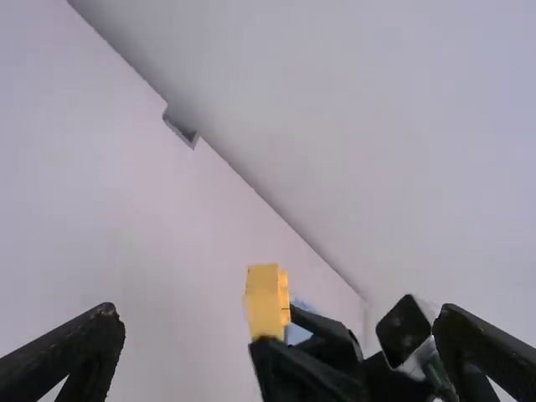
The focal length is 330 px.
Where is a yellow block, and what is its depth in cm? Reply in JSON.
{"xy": [266, 301], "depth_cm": 18.3}
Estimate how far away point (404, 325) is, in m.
0.23
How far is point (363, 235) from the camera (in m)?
0.72
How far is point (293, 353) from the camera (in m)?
0.19
